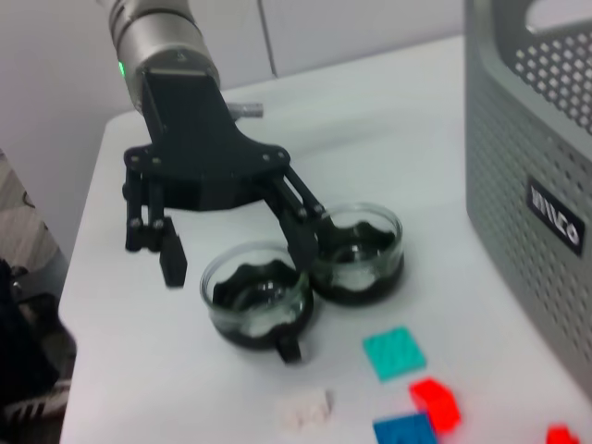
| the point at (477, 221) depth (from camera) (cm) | 43.7 |
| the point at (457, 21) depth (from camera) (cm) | 76.7 |
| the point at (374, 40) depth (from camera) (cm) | 76.4 |
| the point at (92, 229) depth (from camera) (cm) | 56.1 |
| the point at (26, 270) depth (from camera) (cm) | 182.2 |
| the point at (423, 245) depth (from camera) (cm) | 45.0 |
